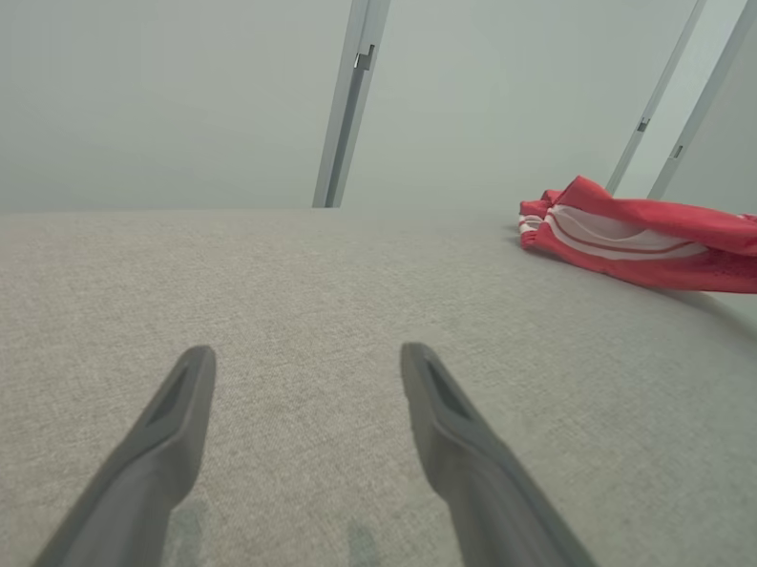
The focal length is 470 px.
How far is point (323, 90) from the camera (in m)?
0.660
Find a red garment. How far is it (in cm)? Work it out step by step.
Location: (653, 242)
Opposite edges: (664, 287), (682, 205)
Size in the image = sqrt((682 - 664)^2 + (287 - 205)^2) = 84 px
Physical size ≈ 6.2 cm
Depth = focal length * physical size / size in the image = 470 * 6.2 / 84 = 34.7 cm
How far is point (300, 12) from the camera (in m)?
0.587
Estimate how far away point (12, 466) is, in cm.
12.1
